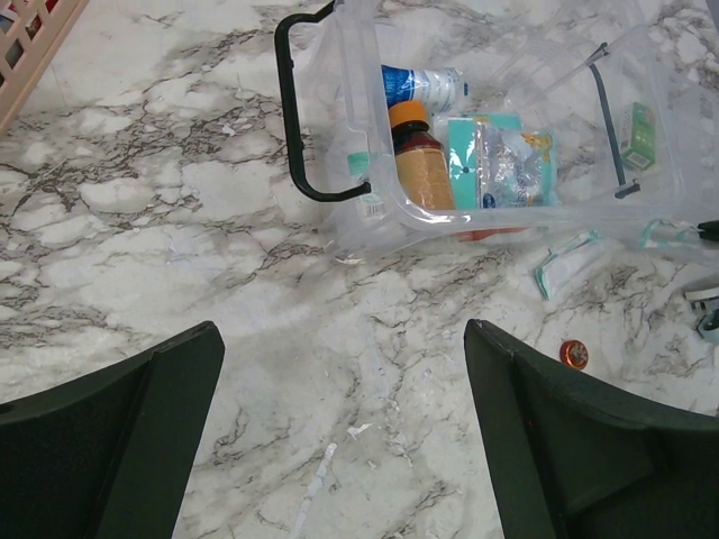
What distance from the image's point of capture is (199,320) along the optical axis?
274mm

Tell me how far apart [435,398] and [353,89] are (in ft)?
0.724

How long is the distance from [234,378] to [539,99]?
371 mm

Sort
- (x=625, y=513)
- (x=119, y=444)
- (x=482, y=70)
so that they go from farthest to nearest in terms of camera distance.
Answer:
(x=482, y=70) → (x=119, y=444) → (x=625, y=513)

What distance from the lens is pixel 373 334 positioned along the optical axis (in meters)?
0.315

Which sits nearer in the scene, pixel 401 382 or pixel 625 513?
pixel 625 513

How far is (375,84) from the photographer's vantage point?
0.206 meters

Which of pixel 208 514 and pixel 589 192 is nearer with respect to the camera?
pixel 208 514

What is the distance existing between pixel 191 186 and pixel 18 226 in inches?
3.81

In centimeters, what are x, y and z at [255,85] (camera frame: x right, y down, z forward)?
(-7.8, -13.6, 31.4)

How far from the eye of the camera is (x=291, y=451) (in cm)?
28.1

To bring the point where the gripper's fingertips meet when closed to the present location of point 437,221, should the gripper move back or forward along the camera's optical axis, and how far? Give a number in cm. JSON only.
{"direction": "forward", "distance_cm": 5.5}

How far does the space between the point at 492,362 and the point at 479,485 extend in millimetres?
250

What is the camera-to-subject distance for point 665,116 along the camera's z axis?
0.293 meters

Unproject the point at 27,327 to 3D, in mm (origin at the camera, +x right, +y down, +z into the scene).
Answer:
(-185, 29, 240)

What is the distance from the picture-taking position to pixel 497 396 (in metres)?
0.117

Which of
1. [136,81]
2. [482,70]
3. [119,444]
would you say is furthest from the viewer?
[482,70]

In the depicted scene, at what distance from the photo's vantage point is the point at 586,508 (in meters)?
0.071

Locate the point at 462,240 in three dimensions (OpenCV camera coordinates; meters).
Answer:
(0.075, -0.026, 0.334)

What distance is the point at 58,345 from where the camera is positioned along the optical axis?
0.244 m

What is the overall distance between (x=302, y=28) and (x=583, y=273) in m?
0.318

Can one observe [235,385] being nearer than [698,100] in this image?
Yes

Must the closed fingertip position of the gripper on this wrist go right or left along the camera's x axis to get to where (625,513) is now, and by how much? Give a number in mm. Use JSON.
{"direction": "right", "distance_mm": 46}

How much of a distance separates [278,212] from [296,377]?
0.112m

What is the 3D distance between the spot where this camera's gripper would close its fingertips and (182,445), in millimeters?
59

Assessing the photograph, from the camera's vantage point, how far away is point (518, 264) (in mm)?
375

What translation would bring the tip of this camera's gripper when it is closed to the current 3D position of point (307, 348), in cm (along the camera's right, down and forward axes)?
(-3.1, 3.1, 14.7)
